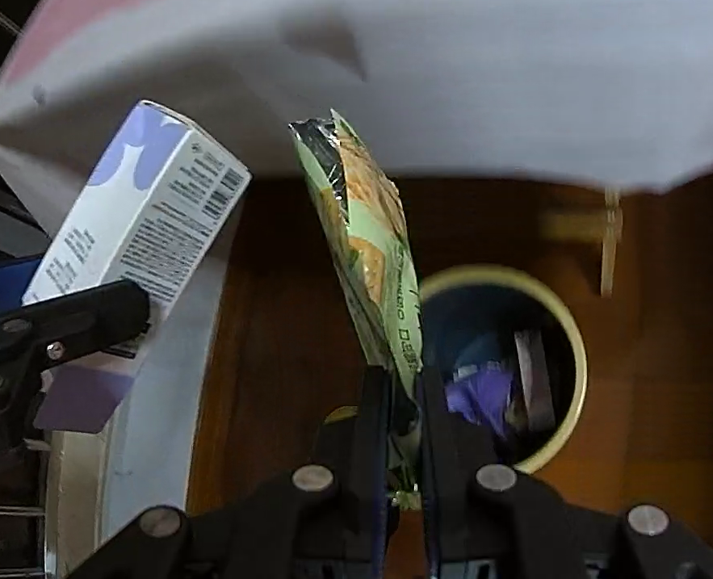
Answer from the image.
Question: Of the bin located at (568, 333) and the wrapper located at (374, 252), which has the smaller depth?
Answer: The wrapper

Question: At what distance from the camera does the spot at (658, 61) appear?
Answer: About 14.5 cm

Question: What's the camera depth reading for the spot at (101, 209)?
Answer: About 14.1 cm

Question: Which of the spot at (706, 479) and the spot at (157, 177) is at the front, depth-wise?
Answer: The spot at (157, 177)

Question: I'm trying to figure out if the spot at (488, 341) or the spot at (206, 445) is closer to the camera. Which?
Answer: The spot at (488, 341)

